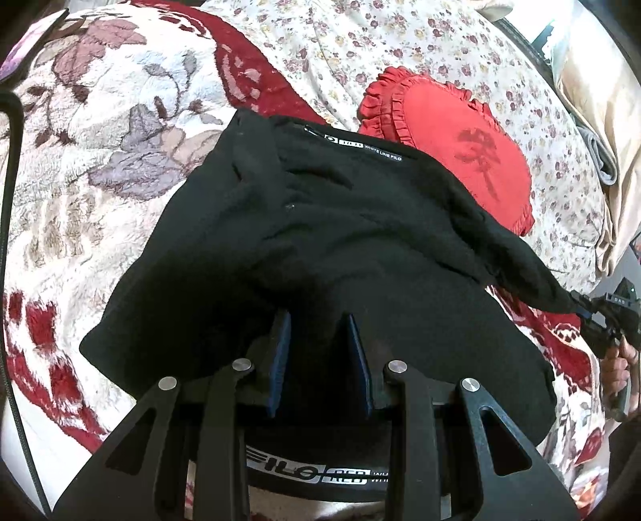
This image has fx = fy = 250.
Of the surface at (210, 311) and the surface at (298, 437), the one with the larger depth is the surface at (210, 311).
The depth of the surface at (468, 157) is 31.1 centimeters.
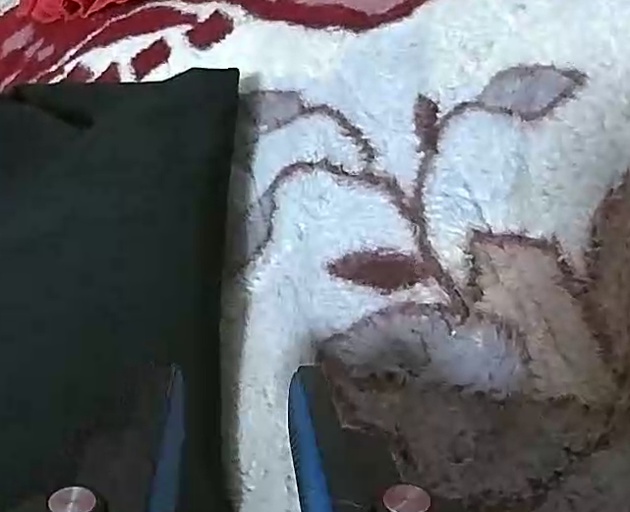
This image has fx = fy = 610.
Of the surface at (306, 36) and the surface at (423, 193), the one with the larger depth is the surface at (306, 36).
The depth of the surface at (292, 283) is 17.1 centimeters.
